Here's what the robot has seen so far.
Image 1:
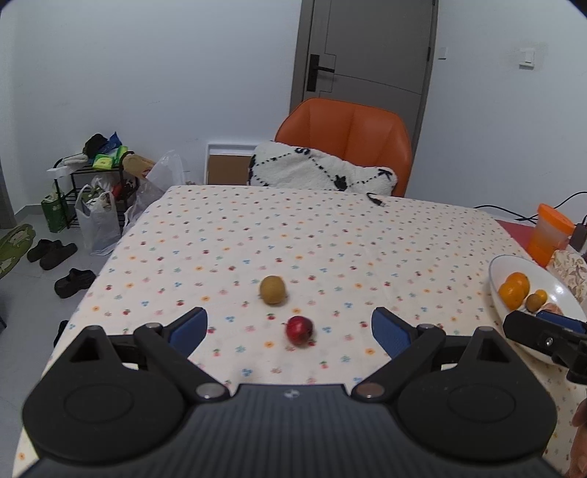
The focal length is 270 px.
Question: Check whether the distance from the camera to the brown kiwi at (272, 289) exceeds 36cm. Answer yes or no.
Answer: No.

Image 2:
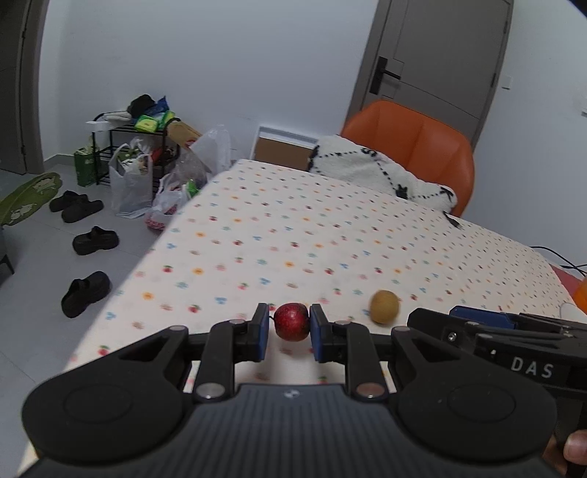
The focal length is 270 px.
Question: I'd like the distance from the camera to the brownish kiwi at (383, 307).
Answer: 20.0cm.

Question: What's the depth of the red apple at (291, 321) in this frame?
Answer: 13.9cm.

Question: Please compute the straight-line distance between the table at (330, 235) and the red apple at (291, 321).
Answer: 17.2cm.

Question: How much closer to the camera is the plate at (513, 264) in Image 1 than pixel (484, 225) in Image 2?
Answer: 94.8cm.

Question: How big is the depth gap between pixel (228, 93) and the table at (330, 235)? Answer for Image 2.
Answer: 110.1cm.

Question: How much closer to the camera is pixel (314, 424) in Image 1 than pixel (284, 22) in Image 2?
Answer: 109.1cm.

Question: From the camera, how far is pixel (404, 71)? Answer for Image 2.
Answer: 122.8cm.

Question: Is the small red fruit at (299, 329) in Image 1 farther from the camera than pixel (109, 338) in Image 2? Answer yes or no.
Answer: Yes.

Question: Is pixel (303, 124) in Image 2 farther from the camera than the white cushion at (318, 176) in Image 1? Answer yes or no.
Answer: Yes.

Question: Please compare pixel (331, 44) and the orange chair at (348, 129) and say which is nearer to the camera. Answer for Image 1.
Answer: The orange chair at (348, 129).

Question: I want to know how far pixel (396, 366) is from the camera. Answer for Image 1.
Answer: 7.0cm.

